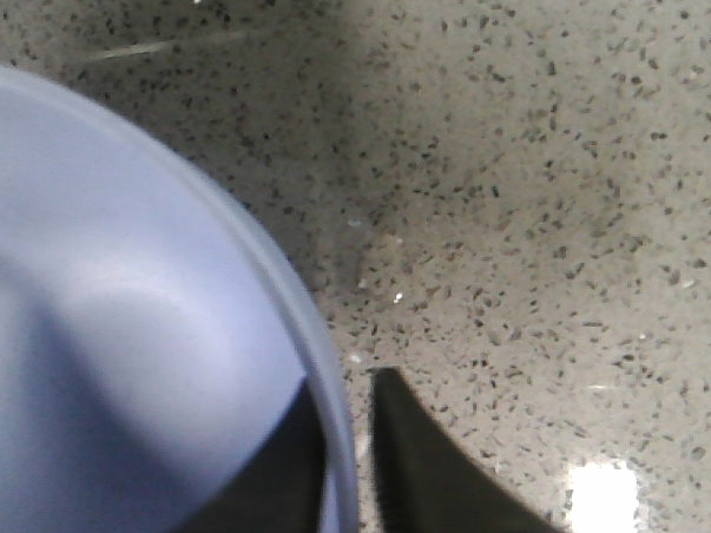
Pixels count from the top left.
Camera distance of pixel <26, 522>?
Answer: 6.5 inches
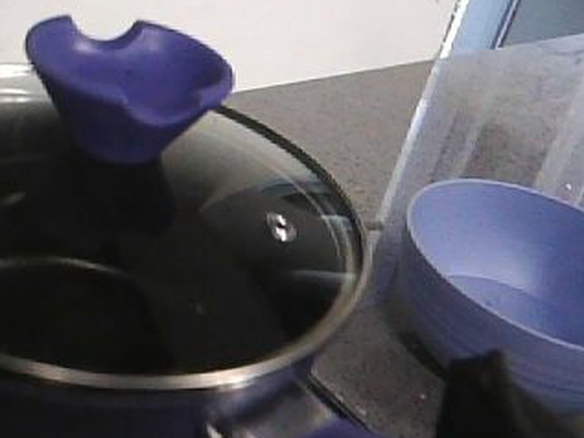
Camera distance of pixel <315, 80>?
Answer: 30.5 inches
